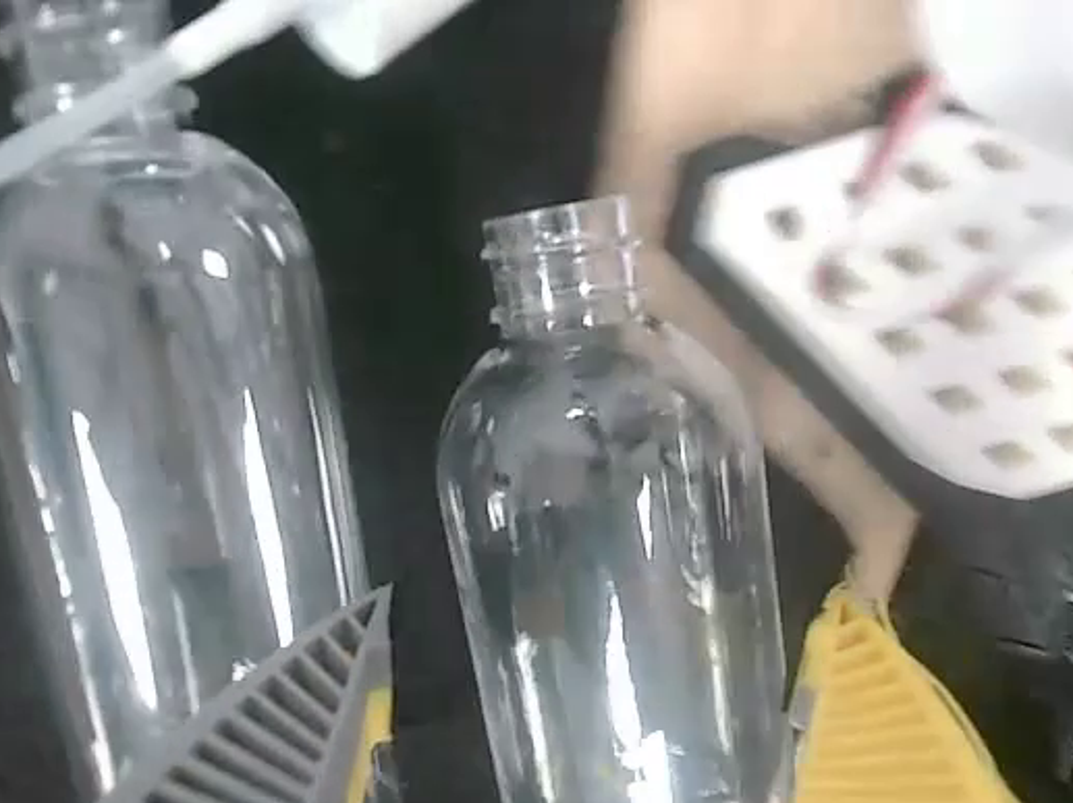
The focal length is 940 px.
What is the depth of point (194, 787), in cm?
9.2
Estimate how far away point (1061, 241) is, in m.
0.140
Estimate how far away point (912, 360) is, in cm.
14.6
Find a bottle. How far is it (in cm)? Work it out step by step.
Pixel: (138, 291)
Edge pixels: (3, 478), (335, 394)
Span in pixels = √((335 - 3)² + (478 - 394)²) = 342 px
Actual span ≈ 5.7 cm
Depth = focal length · actual span / span in pixels = 940 · 5.7 / 342 = 15.7 cm
